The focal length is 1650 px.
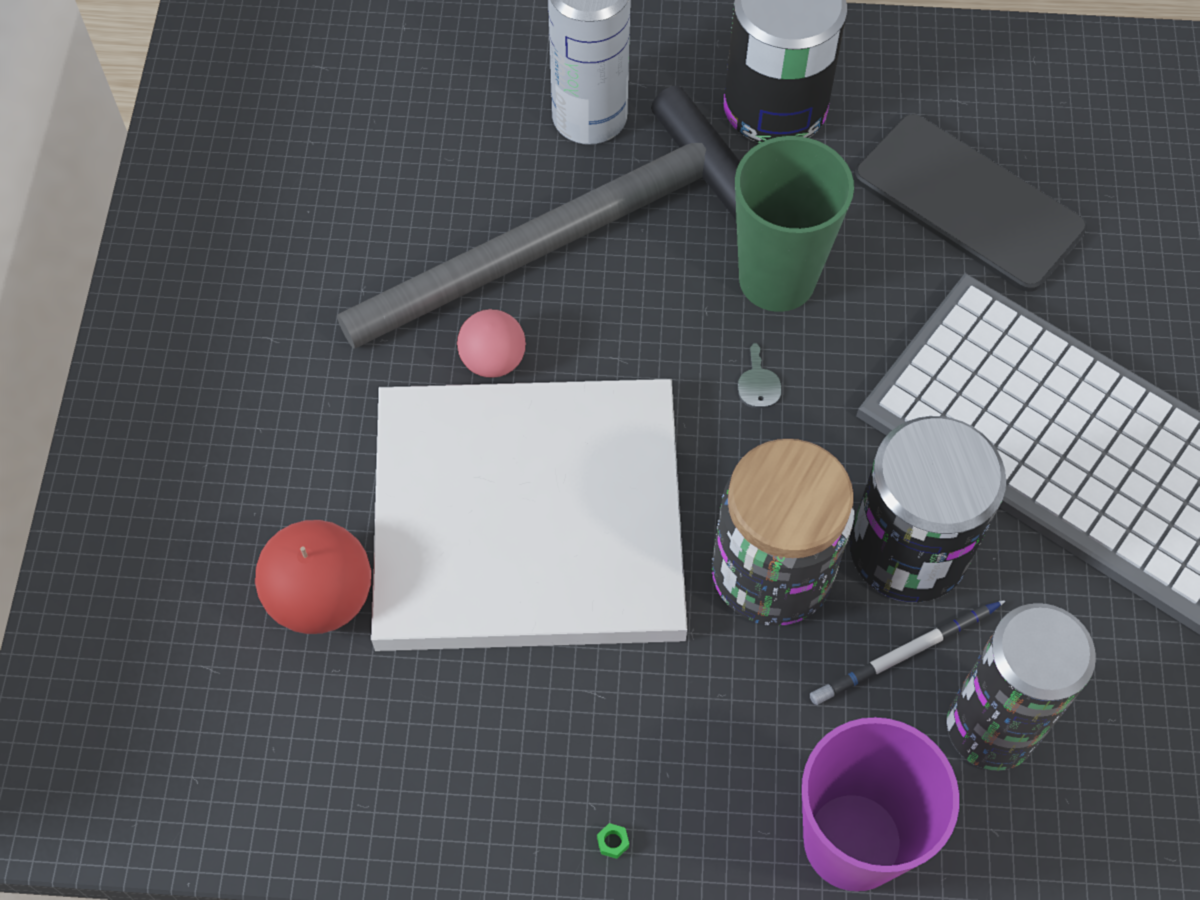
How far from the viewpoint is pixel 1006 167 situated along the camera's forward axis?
45.65 inches

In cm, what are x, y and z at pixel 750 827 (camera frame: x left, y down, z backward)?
(-8.6, 21.6, -94.5)

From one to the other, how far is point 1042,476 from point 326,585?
44.5 centimetres

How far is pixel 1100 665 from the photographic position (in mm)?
991

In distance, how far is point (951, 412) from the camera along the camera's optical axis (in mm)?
1050

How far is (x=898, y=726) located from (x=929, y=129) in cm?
47.9

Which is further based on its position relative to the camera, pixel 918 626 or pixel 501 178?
pixel 501 178

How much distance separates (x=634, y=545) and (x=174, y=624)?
282mm

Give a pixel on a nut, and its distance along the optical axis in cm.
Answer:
(618,832), 93.7 cm

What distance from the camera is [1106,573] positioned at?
3.326 feet

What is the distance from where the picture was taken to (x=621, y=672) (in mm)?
988

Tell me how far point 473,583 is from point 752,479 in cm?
18.7

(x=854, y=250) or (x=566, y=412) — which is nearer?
(x=566, y=412)

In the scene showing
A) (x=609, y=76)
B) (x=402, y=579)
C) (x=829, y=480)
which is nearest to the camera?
(x=829, y=480)

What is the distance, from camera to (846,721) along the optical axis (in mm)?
974

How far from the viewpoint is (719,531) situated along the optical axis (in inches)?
37.64

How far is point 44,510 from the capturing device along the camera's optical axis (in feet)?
3.398

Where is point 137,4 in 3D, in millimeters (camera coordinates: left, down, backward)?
(586, -564, -2096)

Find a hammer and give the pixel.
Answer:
(561, 222)
